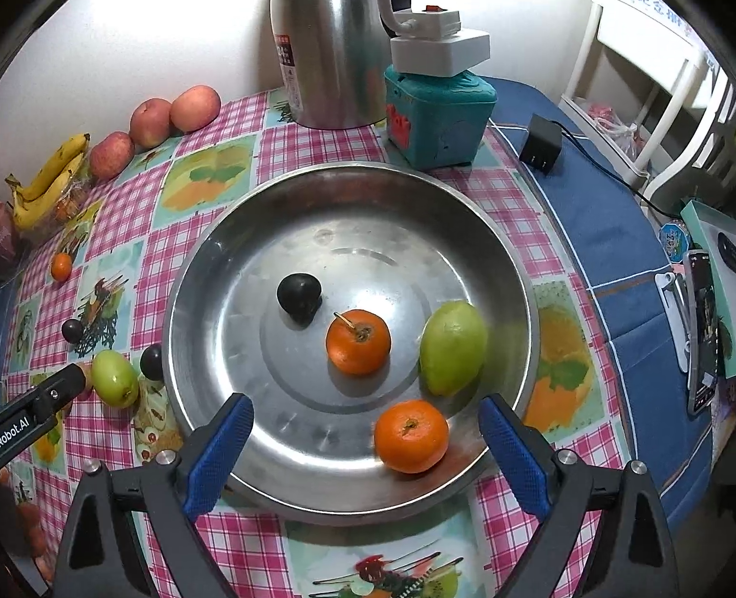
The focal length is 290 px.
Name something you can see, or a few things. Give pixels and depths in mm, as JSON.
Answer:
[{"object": "steel bowl", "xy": [212, 284], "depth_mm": 188}, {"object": "mandarin", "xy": [411, 435], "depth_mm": 128}]

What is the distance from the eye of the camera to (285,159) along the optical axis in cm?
25.7

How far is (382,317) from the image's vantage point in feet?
0.623

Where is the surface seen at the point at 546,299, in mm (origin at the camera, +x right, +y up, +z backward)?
(136, 2, -192)

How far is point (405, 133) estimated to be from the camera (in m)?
0.223

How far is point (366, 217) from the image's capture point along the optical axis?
0.714 ft

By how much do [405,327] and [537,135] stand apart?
0.789ft

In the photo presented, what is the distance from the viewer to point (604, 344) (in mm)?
175

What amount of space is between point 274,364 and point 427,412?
0.331 feet

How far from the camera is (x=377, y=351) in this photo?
0.154m

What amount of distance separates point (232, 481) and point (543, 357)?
210 millimetres

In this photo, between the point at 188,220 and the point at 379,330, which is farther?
the point at 188,220

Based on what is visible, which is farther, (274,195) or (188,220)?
(188,220)

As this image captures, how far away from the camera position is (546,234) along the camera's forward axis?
217mm

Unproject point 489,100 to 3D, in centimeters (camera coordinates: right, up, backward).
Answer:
(9.8, 16.1, -17.9)

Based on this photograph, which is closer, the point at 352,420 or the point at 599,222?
the point at 352,420

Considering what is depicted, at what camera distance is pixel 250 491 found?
0.117 m

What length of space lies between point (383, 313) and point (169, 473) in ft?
0.510
